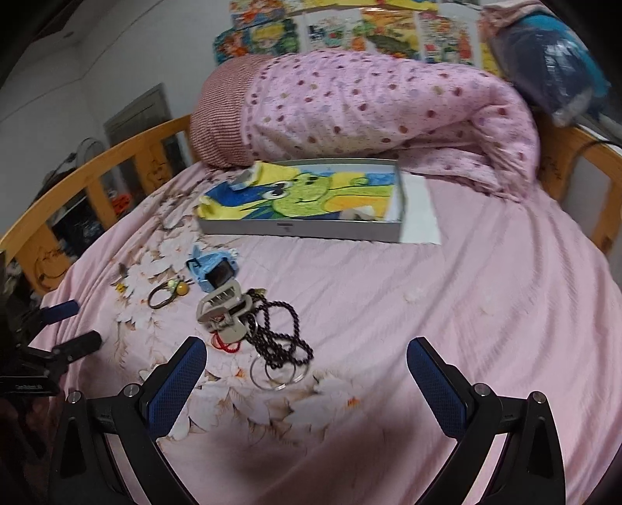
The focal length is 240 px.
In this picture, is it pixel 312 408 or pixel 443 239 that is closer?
pixel 312 408

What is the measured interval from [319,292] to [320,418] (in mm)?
138

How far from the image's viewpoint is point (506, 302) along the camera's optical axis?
0.627ft

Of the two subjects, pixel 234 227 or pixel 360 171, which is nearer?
pixel 234 227

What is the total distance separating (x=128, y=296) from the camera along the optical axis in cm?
30.7

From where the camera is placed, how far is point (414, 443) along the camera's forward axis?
131 millimetres

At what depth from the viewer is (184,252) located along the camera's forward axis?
0.37m

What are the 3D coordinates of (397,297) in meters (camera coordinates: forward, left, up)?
(0.241, -0.096, -0.029)

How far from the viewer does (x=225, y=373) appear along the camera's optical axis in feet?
0.69

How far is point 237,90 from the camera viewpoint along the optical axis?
1.599ft

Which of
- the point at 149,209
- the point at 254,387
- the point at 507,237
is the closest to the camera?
the point at 254,387

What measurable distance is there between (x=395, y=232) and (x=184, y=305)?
293 mm

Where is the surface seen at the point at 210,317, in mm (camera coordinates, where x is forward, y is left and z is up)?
(226, 98, -48)

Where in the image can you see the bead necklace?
(278, 334)

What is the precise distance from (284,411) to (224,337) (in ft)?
0.34

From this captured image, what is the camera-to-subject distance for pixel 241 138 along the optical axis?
0.52 metres

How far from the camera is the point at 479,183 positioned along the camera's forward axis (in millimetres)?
363

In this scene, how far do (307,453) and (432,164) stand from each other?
548mm
